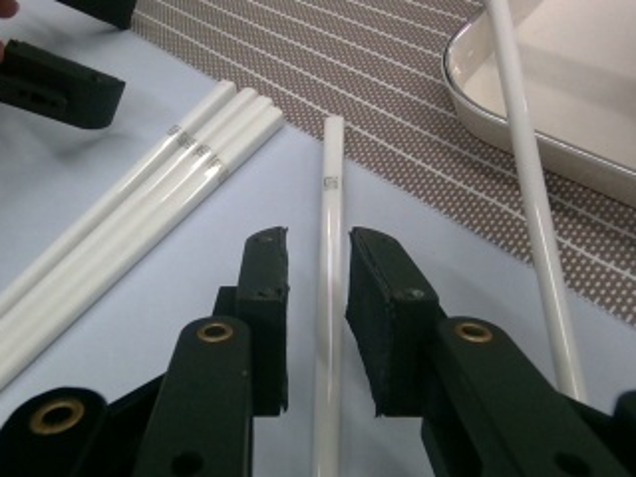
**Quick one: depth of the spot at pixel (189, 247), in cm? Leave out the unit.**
14.3

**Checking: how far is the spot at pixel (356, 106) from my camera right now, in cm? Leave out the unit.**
16.9

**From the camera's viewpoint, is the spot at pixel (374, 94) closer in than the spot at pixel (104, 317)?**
no

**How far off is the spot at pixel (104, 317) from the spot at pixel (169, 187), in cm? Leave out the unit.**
4.9

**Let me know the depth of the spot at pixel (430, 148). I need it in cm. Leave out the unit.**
15.4

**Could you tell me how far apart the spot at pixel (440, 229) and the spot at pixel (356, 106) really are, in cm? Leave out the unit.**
6.2

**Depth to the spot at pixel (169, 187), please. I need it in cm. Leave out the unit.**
14.9

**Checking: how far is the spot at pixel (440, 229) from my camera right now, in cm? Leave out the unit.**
13.7

